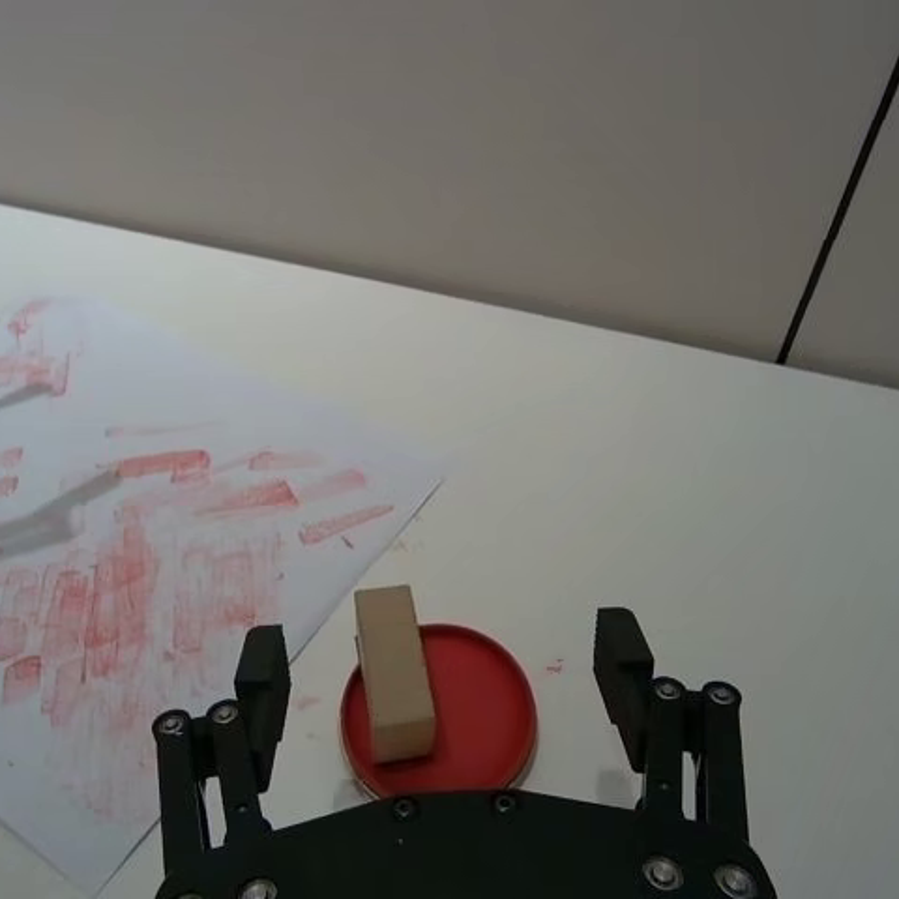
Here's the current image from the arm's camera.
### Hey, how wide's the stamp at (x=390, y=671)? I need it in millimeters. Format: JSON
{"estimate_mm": 19}

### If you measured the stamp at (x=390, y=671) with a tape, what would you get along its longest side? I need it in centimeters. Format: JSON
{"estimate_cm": 5.0}

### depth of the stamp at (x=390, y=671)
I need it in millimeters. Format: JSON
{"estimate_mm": 212}

